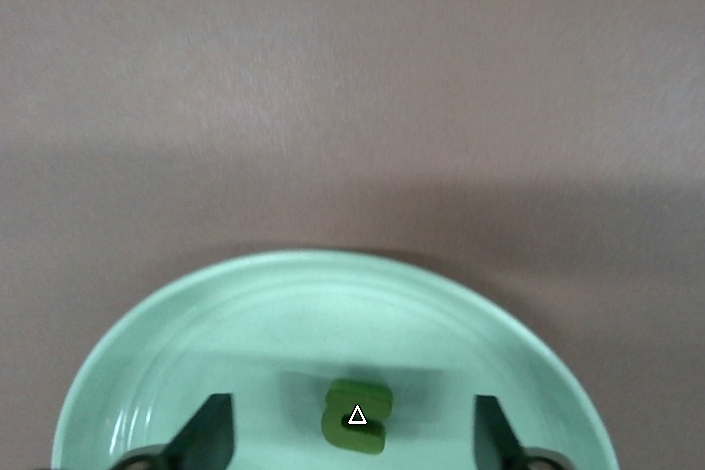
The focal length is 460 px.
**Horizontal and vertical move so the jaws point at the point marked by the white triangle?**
0.002 m right and 0.004 m up

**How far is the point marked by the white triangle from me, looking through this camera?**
approximately 0.164 m

